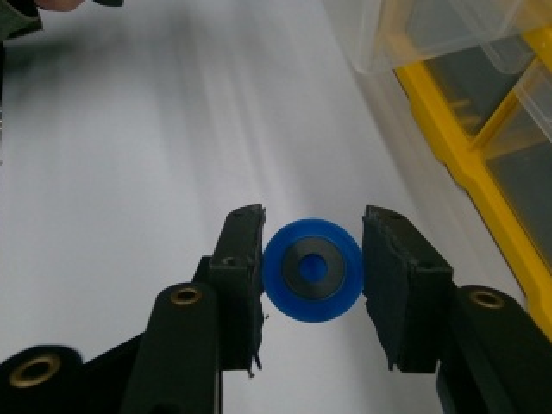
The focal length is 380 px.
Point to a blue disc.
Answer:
(313, 269)

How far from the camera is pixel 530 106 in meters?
0.188

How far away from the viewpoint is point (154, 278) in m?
0.253

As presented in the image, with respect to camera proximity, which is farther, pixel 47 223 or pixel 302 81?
pixel 302 81

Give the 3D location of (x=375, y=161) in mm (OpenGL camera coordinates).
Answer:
(76, 35, -287)

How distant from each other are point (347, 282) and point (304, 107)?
0.245 meters

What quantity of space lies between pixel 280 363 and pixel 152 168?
0.170 metres

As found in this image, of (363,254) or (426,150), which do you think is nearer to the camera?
(363,254)

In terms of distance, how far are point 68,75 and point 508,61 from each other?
1.111 feet

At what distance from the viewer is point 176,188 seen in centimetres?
28.1

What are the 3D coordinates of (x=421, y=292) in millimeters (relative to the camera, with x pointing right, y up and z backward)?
(27, -16, -69)

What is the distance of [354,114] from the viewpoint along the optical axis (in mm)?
306

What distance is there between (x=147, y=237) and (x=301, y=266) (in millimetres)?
202

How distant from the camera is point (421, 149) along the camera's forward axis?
290 millimetres

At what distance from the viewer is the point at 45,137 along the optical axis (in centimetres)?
30.4

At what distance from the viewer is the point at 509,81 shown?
21.0cm

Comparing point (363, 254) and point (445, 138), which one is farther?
point (445, 138)

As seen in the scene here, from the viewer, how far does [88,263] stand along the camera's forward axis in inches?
10.17
